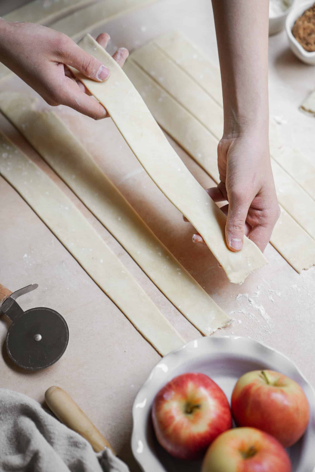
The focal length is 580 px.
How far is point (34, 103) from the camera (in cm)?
71.8
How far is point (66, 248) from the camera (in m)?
0.64
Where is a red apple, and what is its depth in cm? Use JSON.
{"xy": [190, 415], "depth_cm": 48.9}
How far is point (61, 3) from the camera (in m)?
0.79
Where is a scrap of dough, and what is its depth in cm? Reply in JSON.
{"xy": [166, 164], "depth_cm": 63.1}
